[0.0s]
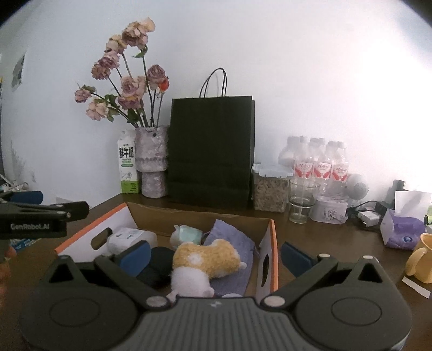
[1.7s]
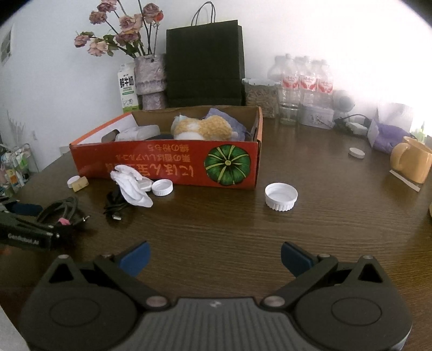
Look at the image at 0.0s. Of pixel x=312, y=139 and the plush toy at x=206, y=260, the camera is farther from pixel x=312, y=139.
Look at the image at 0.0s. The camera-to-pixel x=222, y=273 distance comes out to 28.4 centimetres.
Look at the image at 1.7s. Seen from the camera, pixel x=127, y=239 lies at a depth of 20.7 centimetres.
